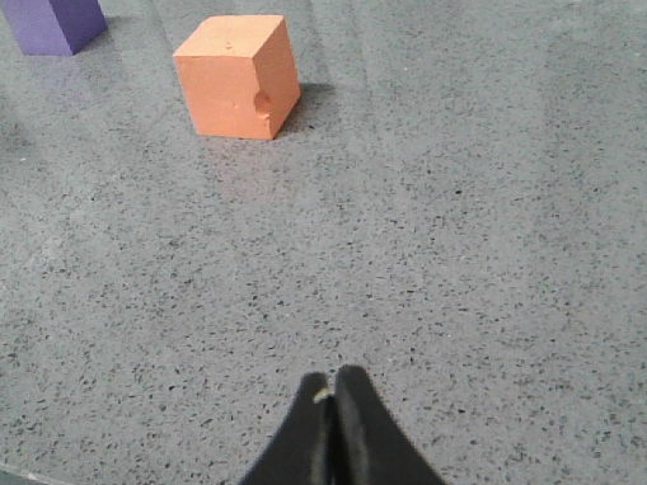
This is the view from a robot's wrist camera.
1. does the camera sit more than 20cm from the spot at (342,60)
Yes.
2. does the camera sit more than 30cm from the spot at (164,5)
Yes.
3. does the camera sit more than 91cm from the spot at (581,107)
No.
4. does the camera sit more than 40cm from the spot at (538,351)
No.
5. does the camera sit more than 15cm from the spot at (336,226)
Yes.
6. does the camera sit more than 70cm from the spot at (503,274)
No.
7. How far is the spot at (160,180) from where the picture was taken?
Approximately 40.7cm.
